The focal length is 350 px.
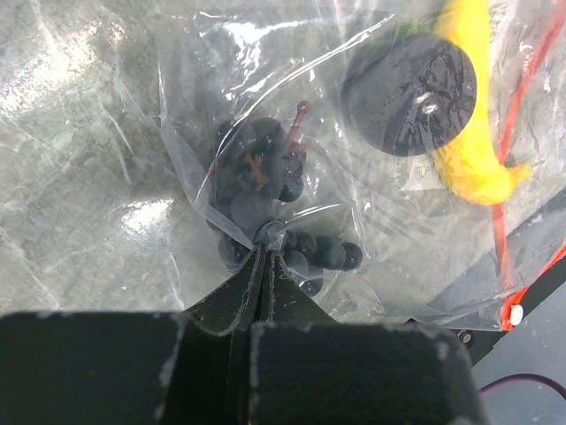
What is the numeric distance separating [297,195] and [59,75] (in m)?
0.134

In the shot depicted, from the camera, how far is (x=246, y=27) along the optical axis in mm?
177

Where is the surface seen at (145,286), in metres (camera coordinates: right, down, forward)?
(-0.084, 0.044, 0.212)

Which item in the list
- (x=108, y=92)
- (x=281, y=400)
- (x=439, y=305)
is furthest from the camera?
(x=439, y=305)

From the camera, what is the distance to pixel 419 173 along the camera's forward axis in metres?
0.254

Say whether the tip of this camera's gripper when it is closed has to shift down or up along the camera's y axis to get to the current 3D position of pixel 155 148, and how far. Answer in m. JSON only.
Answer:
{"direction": "up", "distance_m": 0.053}

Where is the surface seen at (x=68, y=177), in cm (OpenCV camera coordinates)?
(-10.9, -1.9, 17.5)

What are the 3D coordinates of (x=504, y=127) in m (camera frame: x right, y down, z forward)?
(0.177, -0.069, 0.272)

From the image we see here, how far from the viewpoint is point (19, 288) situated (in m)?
0.185

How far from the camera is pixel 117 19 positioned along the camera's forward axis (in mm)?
158

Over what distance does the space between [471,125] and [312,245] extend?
124mm

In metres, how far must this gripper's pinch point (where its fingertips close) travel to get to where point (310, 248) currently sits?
0.077

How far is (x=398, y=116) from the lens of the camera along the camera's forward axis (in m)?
0.192

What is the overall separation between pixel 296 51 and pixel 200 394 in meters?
0.186

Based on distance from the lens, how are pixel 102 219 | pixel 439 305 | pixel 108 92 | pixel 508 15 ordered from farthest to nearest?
pixel 439 305
pixel 508 15
pixel 102 219
pixel 108 92

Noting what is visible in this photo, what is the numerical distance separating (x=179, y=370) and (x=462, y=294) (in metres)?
0.348

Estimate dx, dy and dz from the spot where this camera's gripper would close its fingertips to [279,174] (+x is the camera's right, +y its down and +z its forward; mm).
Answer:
(5, -40, 48)

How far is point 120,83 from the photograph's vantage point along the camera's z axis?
16.8 centimetres

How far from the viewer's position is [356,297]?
0.282 meters

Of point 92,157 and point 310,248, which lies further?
point 310,248

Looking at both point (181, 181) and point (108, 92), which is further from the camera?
point (181, 181)

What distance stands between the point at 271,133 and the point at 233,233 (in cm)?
6.1

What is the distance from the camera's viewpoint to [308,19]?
0.615ft

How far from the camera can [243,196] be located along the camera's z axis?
19.0 cm

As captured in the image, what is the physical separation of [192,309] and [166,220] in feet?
0.422

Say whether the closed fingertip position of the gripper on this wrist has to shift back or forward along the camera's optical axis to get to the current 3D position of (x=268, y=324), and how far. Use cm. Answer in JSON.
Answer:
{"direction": "back", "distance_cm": 11.6}
